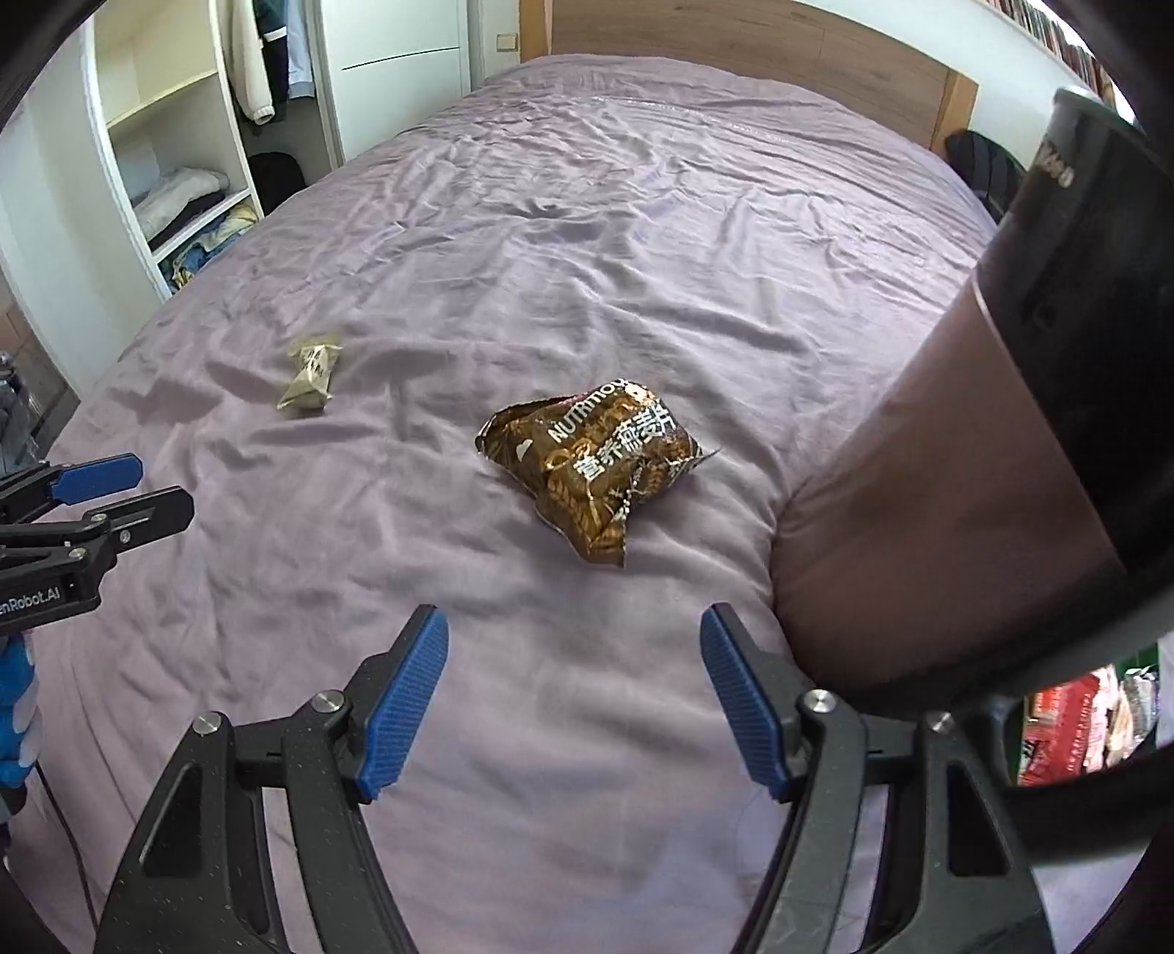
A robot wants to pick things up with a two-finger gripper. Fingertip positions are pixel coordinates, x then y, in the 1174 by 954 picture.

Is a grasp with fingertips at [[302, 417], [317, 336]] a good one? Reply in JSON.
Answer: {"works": true}

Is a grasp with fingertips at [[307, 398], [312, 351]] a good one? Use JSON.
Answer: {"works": false, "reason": "too_narrow"}

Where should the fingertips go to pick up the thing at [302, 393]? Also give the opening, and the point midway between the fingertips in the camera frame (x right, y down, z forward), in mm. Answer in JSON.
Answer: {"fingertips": [[275, 360], [357, 340]], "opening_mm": 66, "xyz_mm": [-177, -96, 261]}

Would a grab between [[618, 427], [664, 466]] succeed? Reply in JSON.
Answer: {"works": false, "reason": "too_narrow"}

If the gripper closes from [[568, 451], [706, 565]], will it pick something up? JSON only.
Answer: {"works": false, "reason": "finger_hits_object"}

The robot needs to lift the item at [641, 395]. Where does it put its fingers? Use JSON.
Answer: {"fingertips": [[576, 579], [707, 454]]}

